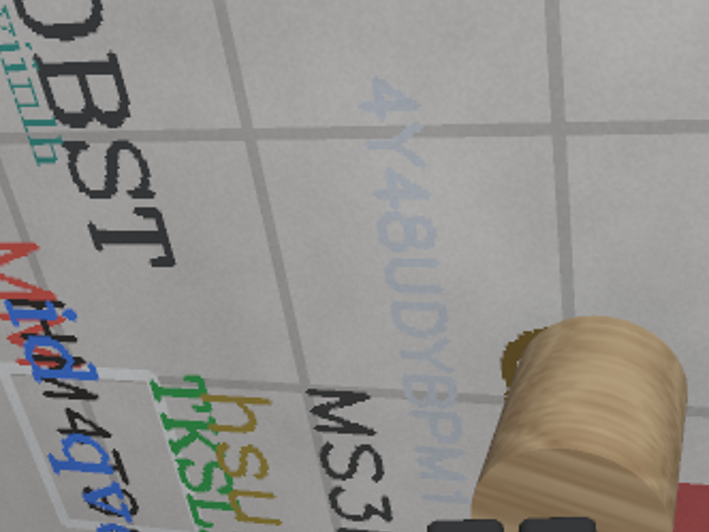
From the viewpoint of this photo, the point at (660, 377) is 15 centimeters away.
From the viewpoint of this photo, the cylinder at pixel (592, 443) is 13 centimeters away.
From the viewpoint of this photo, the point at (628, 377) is 15 centimeters away.
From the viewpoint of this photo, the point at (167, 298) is 18 centimeters away.
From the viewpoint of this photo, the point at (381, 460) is 19 centimeters away.
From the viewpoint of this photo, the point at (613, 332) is 15 centimeters away.
